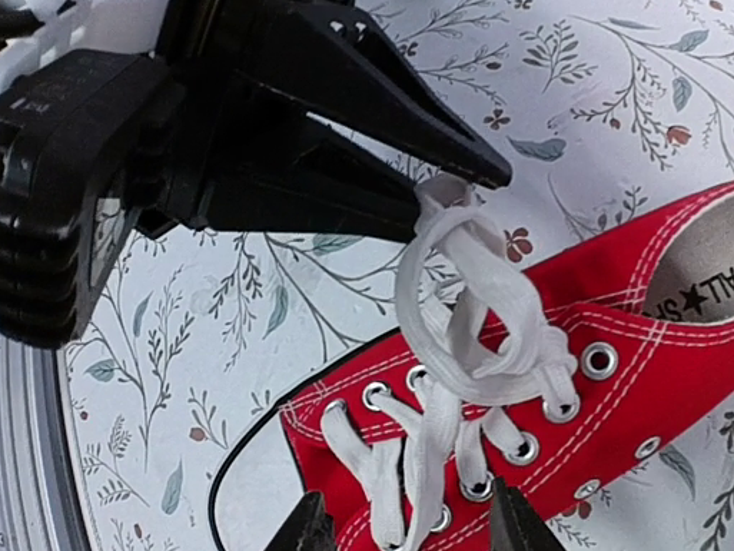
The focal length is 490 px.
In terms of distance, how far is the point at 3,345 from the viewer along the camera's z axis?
346mm

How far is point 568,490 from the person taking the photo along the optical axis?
0.116 m

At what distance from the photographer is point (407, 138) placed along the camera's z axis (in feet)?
0.385

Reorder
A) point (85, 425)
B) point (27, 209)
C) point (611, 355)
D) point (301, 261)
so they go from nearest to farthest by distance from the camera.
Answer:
point (27, 209), point (611, 355), point (301, 261), point (85, 425)

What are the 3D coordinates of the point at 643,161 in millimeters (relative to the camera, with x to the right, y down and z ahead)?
(119, -49, 183)

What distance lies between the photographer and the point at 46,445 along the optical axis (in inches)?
11.02

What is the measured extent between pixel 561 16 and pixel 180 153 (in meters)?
0.222

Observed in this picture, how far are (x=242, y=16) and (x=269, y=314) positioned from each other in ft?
0.504

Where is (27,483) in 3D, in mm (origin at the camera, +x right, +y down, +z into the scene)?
(-244, 148, 270)

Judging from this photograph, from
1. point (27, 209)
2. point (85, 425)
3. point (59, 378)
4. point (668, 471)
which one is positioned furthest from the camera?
point (59, 378)

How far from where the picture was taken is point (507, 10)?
0.816 feet

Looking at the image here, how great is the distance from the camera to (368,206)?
135mm

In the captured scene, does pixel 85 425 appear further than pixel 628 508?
Yes

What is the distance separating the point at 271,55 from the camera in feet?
0.350

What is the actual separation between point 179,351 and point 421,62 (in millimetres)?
209

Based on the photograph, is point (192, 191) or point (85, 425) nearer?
point (192, 191)

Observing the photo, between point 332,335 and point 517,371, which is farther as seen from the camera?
point 332,335

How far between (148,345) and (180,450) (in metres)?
0.068

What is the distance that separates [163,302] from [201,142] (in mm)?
173

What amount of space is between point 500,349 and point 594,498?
0.263ft

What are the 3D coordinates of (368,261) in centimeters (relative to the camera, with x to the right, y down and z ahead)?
(0.1, -0.7, 22.2)

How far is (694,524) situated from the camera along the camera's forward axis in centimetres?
12.6

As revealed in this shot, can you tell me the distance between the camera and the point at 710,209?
10.9cm
